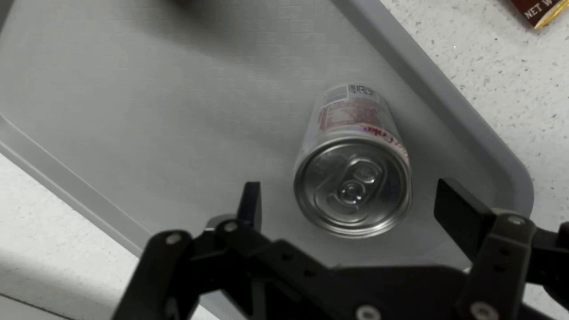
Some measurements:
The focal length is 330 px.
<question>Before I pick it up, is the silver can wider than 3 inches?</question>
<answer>nope</answer>
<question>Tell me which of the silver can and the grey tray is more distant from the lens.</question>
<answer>the grey tray</answer>
